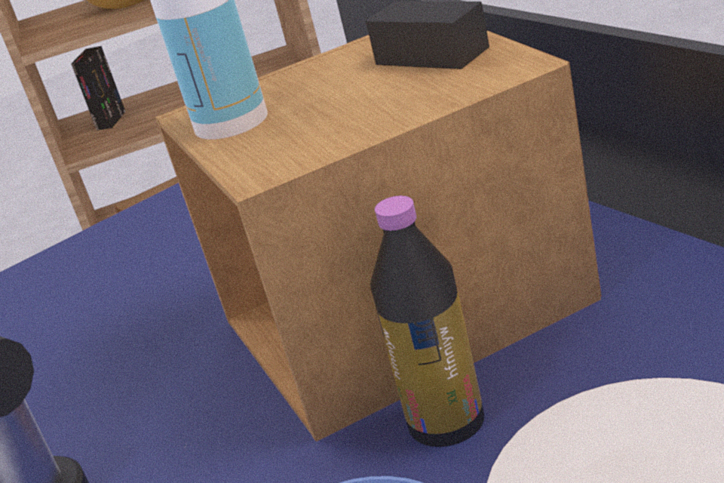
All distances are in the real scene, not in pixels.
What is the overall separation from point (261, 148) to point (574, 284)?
325 millimetres

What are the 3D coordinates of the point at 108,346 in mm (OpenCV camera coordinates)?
(-276, 114, 1147)

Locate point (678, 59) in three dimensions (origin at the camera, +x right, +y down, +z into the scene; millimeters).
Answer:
(323, -185, 1074)

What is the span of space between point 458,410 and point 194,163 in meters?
0.369

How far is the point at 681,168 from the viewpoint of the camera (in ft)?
3.749

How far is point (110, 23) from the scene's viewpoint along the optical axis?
203.2 centimetres

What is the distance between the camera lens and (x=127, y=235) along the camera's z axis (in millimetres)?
1372

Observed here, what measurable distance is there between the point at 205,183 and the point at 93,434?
0.267 meters

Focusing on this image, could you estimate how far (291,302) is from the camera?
0.865 metres

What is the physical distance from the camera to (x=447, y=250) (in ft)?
2.997

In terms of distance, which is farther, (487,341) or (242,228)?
(242,228)

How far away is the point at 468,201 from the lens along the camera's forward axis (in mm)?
904

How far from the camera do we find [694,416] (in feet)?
2.728

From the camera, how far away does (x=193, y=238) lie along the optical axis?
132.2 cm

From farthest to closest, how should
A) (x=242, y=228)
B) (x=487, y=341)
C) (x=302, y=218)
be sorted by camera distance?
(x=242, y=228), (x=487, y=341), (x=302, y=218)

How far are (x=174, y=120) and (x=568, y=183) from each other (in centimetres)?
37.2

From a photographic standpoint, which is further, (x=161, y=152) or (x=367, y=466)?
(x=161, y=152)

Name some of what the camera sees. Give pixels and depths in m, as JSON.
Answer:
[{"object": "bottle", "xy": [424, 330], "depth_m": 0.827}]
